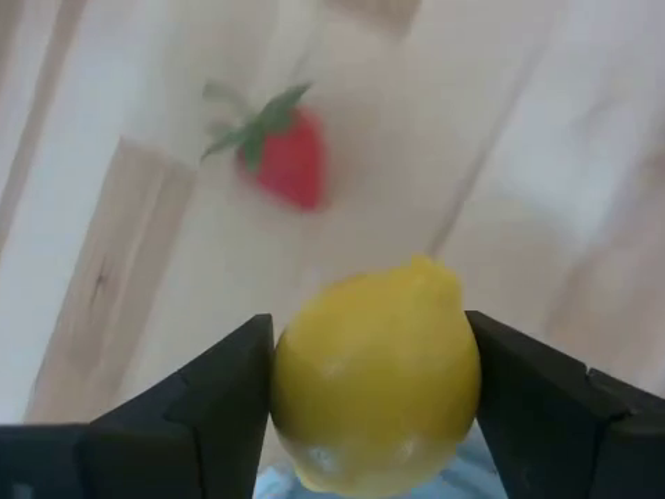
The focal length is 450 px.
* **measured fingertip distance to the yellow toy lemon:** 2.8 cm
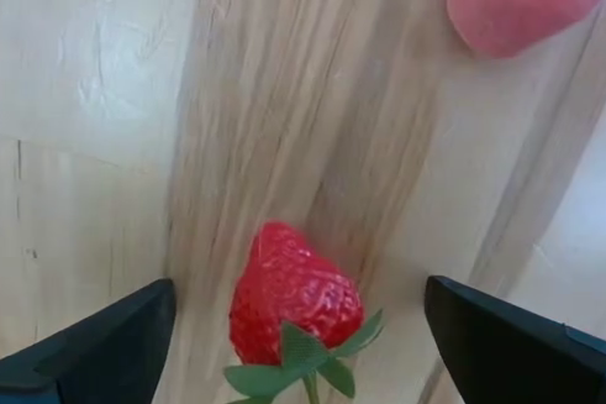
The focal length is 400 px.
* **measured fingertip distance to the strawberry seen at (294, 303):** 2.6 cm
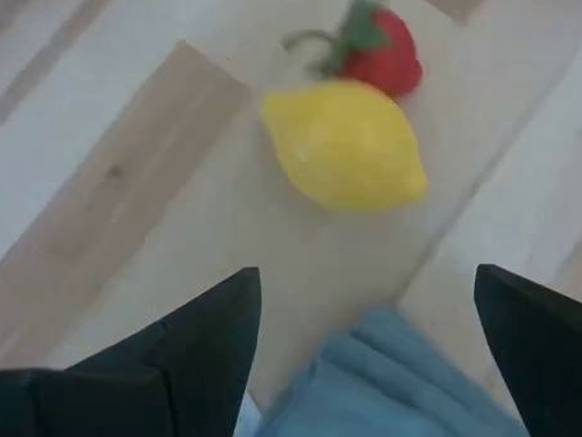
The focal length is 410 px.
* **measured fingertip distance to the lemon:** 4.4 cm
